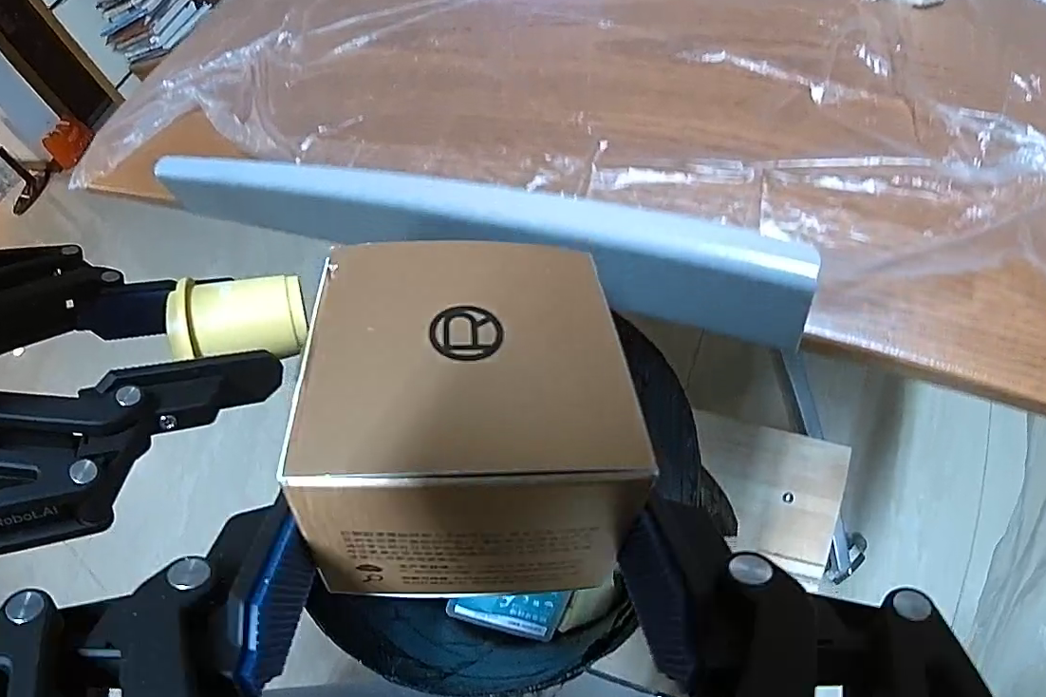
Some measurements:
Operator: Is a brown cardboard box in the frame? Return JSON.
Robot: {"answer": true}
